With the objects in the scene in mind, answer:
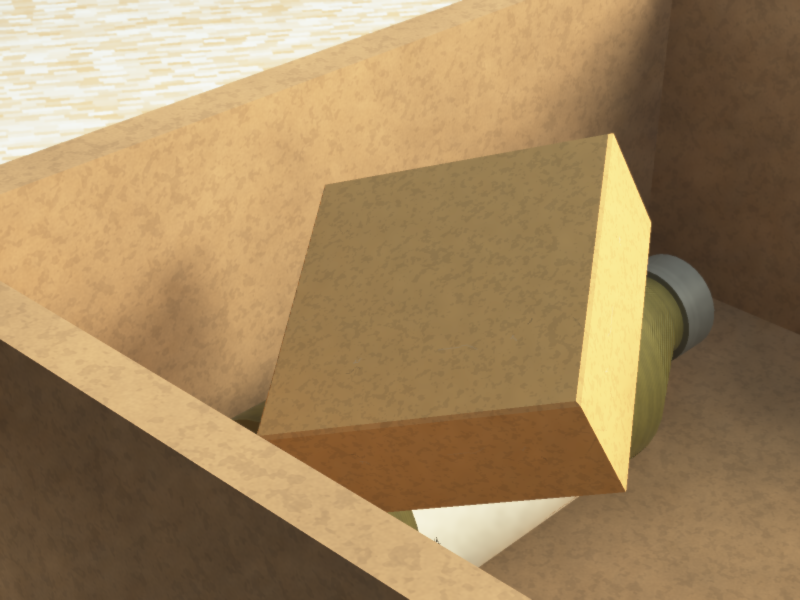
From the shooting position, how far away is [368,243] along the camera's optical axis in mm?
352

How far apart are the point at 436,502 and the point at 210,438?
0.267ft

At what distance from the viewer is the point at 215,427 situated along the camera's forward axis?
0.27 meters

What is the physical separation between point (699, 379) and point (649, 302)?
2.62 inches

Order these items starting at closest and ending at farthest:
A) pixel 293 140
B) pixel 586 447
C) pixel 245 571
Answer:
pixel 245 571 < pixel 586 447 < pixel 293 140

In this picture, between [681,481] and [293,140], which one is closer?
[293,140]

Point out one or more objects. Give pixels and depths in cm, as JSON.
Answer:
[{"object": "box", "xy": [469, 331], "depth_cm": 32.2}]

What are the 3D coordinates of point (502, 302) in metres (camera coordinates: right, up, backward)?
(0.021, -0.001, -0.324)

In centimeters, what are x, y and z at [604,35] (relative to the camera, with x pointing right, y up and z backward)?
(6.3, 8.1, -49.0)

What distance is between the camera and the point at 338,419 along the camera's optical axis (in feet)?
1.05

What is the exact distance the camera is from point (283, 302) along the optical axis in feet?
1.39

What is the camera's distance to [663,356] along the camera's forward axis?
1.413ft

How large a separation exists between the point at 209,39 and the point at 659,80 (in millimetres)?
1968

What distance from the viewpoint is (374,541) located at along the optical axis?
242mm

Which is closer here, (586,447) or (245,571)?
(245,571)

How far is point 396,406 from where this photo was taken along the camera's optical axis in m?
0.32

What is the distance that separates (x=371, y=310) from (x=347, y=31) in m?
2.17

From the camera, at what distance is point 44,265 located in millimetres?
357
